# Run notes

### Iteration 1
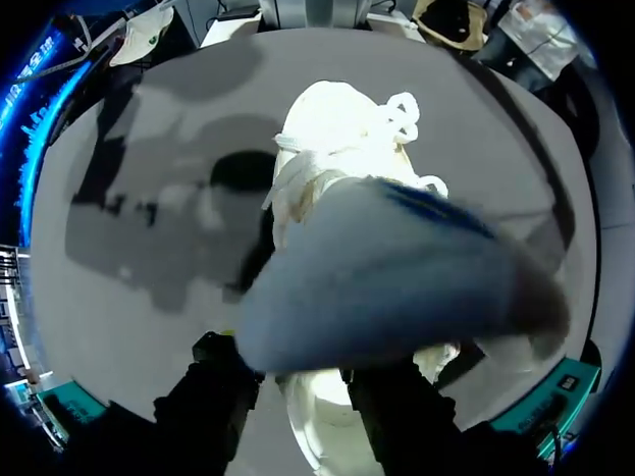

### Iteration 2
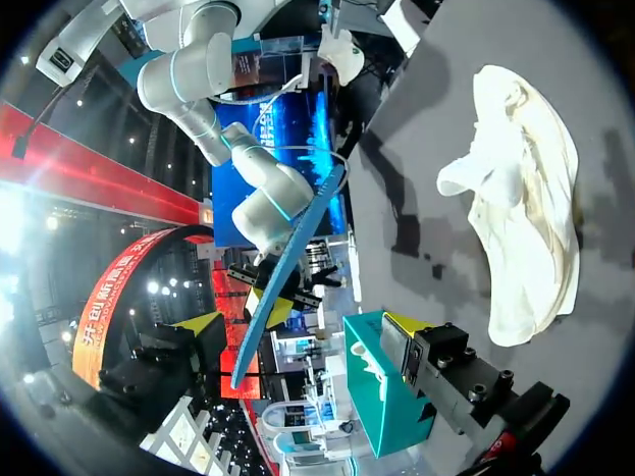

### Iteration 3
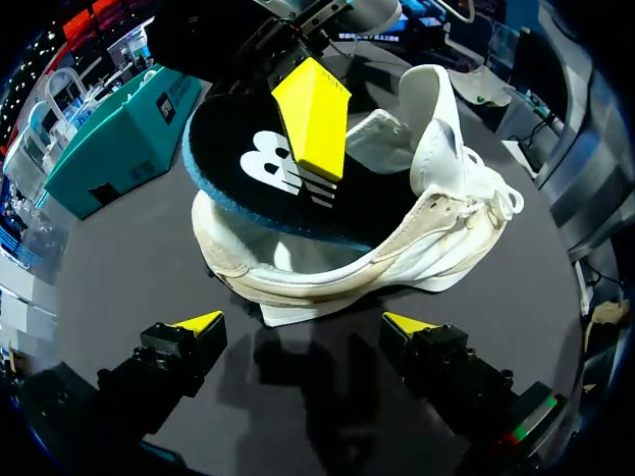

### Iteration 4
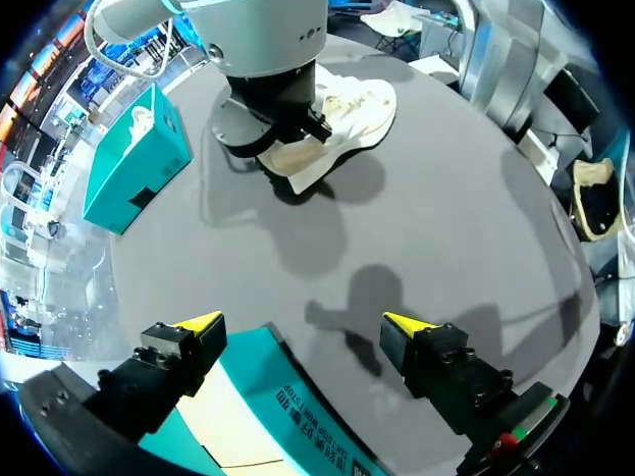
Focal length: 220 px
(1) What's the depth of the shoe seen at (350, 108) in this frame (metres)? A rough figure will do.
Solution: 0.27
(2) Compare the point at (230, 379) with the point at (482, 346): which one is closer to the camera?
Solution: point at (230, 379)
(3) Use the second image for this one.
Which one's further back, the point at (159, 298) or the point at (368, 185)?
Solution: point at (159, 298)
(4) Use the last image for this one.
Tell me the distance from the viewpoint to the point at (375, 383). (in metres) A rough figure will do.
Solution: 0.24
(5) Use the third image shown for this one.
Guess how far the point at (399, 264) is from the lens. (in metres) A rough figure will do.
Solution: 0.11
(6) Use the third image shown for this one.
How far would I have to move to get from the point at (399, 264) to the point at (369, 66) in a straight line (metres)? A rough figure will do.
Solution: 0.56
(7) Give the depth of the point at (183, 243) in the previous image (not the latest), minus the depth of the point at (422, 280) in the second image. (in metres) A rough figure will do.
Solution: -0.22
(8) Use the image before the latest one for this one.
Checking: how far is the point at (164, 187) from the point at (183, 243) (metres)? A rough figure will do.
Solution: 0.12
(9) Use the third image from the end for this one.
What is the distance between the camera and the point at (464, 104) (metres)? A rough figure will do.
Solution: 0.23
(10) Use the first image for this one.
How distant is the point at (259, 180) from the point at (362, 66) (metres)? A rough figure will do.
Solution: 0.19
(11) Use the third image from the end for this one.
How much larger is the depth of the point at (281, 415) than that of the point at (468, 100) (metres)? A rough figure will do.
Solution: 3.93
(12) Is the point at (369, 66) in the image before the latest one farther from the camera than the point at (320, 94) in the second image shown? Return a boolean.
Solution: False
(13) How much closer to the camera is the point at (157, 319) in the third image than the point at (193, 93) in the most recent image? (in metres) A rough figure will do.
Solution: 0.37
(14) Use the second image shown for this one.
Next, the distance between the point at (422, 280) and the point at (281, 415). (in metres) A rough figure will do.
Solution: 5.95
